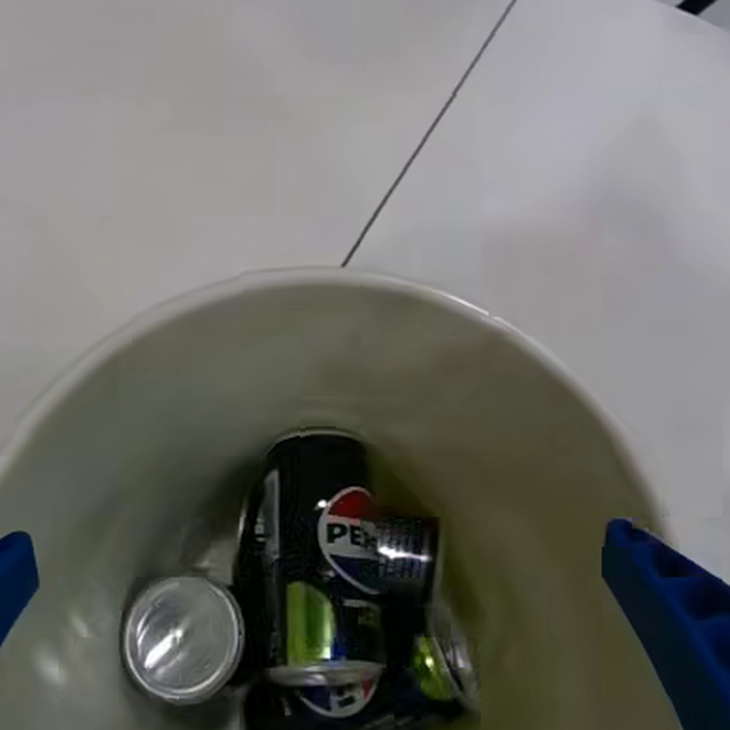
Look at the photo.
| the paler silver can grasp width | 0.049 m |
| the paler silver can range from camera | 0.298 m |
